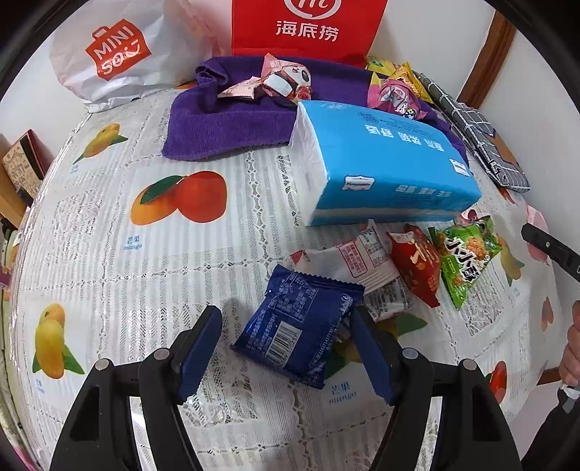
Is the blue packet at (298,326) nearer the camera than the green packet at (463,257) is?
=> yes
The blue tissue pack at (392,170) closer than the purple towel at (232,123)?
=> yes
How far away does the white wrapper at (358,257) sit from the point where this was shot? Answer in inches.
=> I'd estimate 4.8 in.
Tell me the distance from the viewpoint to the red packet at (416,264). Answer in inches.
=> Roughly 4.7 in from the viewpoint.
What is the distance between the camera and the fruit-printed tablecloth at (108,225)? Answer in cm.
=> The depth is 13.9 cm.
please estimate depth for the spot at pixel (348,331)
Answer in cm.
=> That's 11.1 cm.
